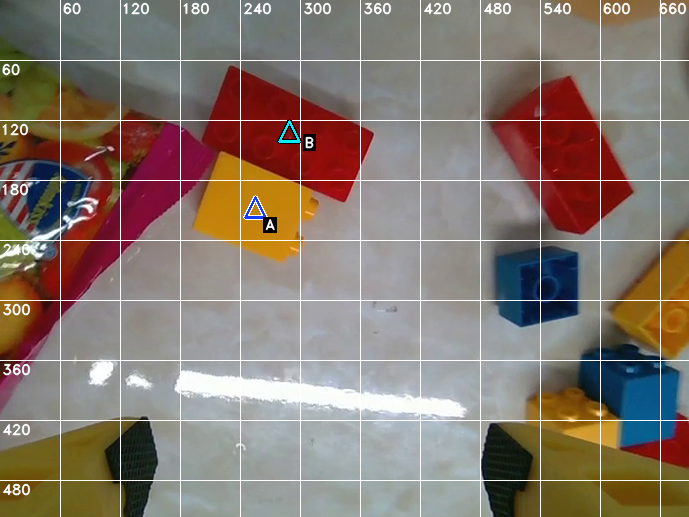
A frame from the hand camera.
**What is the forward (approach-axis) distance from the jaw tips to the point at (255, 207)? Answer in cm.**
9.8 centimetres.

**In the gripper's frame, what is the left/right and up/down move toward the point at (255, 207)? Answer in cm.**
Left 2.5 centimetres, up 2.0 centimetres.

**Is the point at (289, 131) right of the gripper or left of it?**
Left.

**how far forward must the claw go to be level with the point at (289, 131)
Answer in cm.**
11.8 centimetres.

